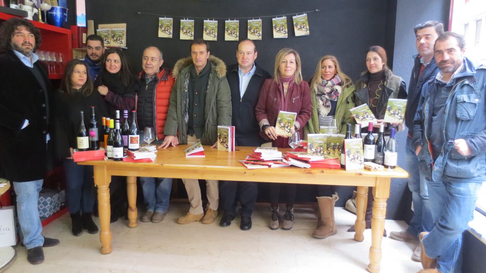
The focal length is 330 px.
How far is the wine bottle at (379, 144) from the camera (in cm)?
251.8
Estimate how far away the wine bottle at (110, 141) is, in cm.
260.0
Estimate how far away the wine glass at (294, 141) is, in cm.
269.5
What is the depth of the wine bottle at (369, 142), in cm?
242.2
